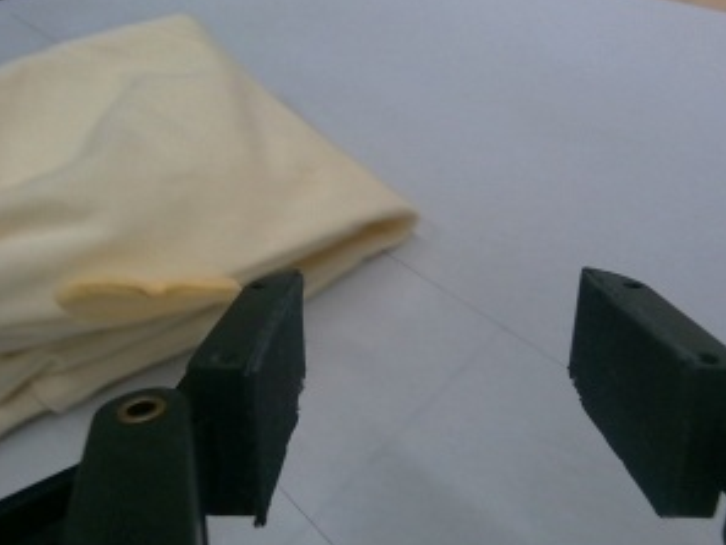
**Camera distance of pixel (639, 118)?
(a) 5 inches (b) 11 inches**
b

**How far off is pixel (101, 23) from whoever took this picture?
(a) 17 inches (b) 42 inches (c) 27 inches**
a

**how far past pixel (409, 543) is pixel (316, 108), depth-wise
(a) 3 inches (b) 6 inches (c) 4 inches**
b

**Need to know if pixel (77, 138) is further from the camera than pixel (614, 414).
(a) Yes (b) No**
a

